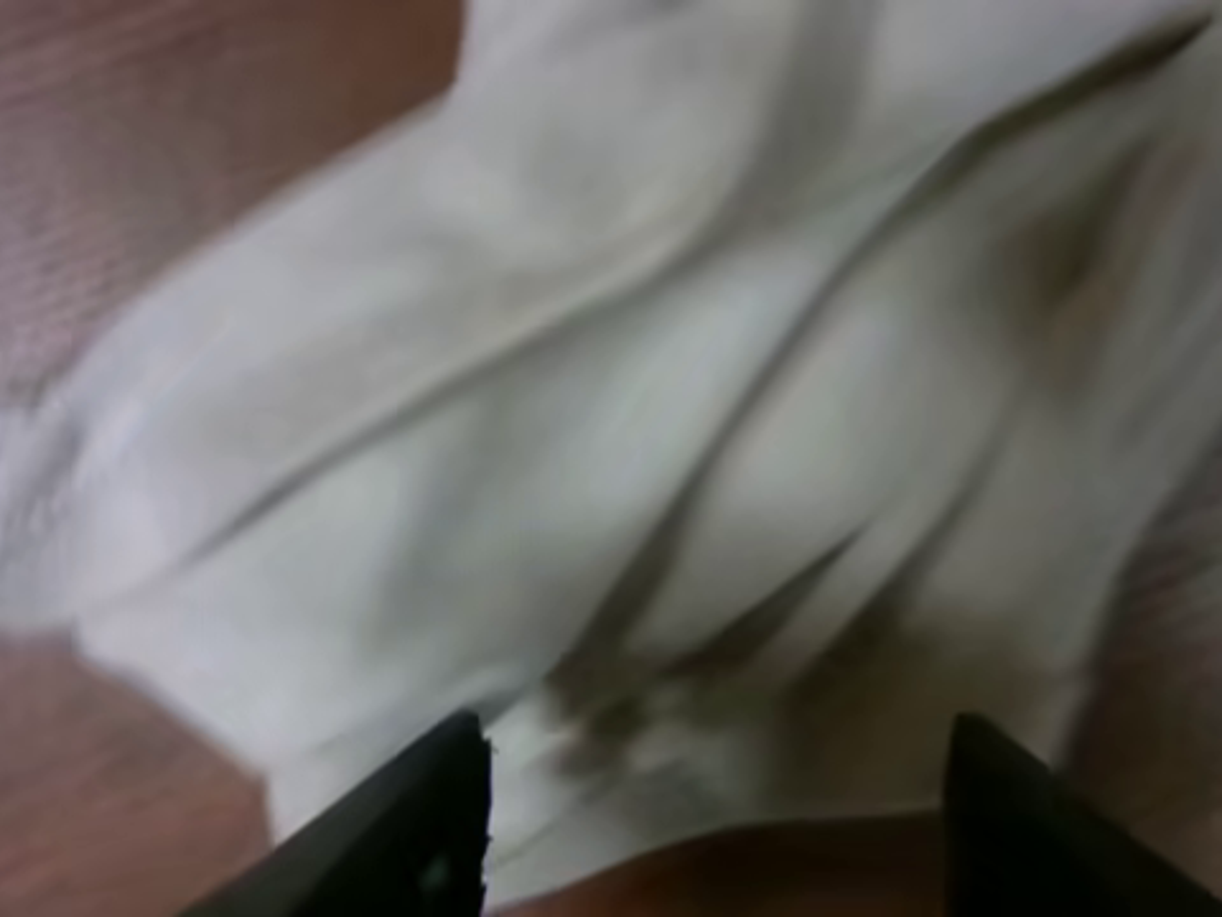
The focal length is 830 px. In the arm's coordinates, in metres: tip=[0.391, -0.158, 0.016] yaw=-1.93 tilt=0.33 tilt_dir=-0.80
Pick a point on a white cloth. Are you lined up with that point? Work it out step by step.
White cloth: pixel (658, 424)
Going straight down, the gripper lands at: (694, 673)
Gap right in the image: about -0.006 m
Gap up in the image: about 0.035 m
Image right, in the arm's axes = (cos(yaw), sin(yaw)) = (cos(-1.93), sin(-1.93)) = (-0.352, -0.936)
Image up, in the arm's axes = (-sin(yaw), cos(yaw)) = (0.936, -0.352)
Move = gap right * image right + gap up * image up = -0.006 * (-0.352, -0.936) + 0.035 * (0.936, -0.352) = (0.035, -0.007) m
Goal = tip + move = (0.391, -0.158) + (0.035, -0.007) = (0.426, -0.165) m
Distance to move = sqrt(0.035^2 + (-0.007)^2) = 0.036 m
Lined up (within 0.02 m)? 0.036 >= 0.02, so no
